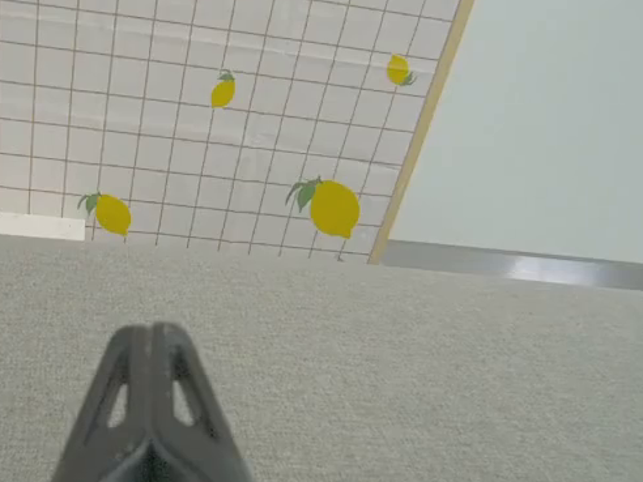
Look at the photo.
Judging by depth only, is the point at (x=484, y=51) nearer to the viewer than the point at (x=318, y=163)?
No
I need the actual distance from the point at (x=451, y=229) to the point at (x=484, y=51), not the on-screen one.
33 centimetres
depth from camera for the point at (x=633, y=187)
144 centimetres
